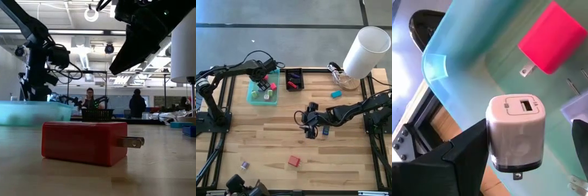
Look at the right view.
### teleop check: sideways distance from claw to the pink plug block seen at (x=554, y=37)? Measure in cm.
Probably 1.6 cm to the right.

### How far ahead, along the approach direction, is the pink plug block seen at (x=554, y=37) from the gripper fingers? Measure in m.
About 0.031 m.

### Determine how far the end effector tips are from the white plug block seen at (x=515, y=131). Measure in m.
Distance is 0.027 m.

